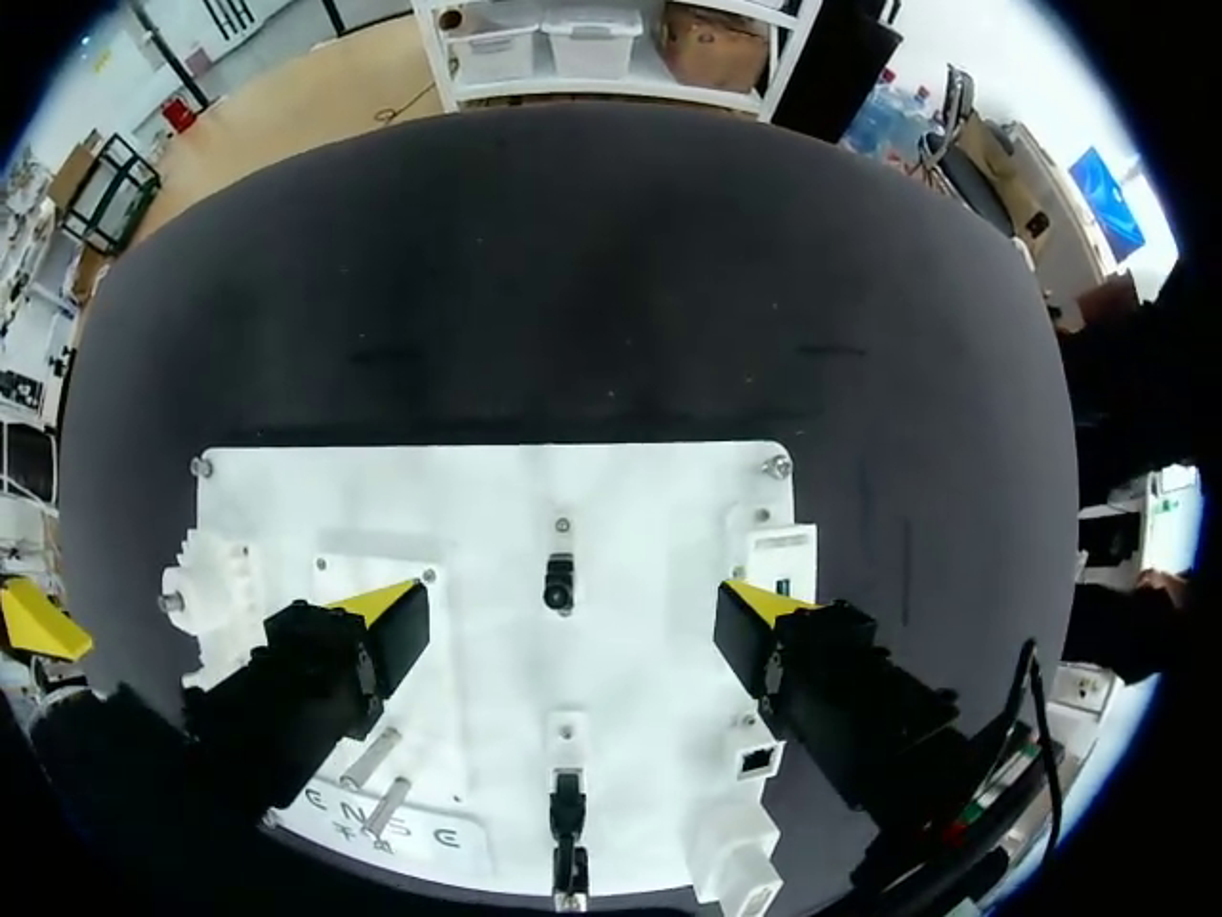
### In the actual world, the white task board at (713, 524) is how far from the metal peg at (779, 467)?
Approx. 0.035 meters.

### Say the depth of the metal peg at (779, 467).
Approx. 0.145 meters.

